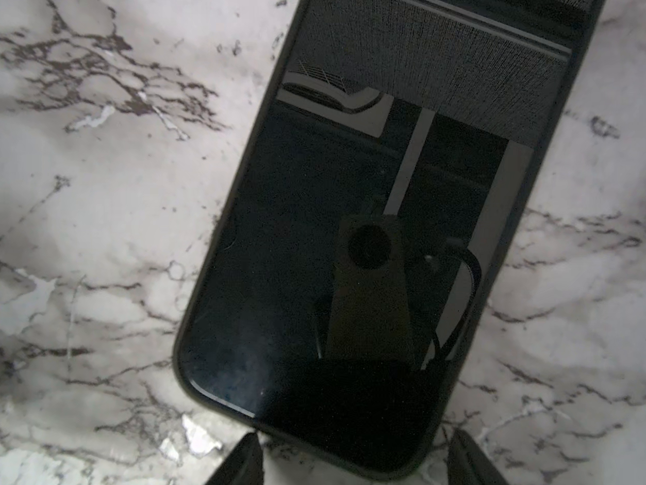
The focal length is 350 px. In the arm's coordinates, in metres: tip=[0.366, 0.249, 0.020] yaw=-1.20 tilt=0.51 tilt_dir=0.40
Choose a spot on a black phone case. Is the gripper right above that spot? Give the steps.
Black phone case: pixel (381, 452)
Spot straight below the gripper: (355, 442)
Offset right in the picture: about 0.007 m
Offset up in the picture: about -0.003 m
Picture right, in the arm's axes = (cos(yaw), sin(yaw)) = (cos(-1.20), sin(-1.20)) = (0.362, -0.932)
Picture up, in the arm's axes = (-sin(yaw), cos(yaw)) = (0.932, 0.362)
Move = offset right * picture right + offset up * picture up = 0.007 * (0.362, -0.932) + (-0.003) * (0.932, 0.362) = (0.000, -0.008) m
Goal = tip + move = (0.366, 0.249) + (0.000, -0.008) = (0.366, 0.241) m
Distance to move = sqrt(0.000^2 + (-0.008)^2) = 0.008 m
Lined up (within 0.02 m)? 0.008 < 0.02, so yes
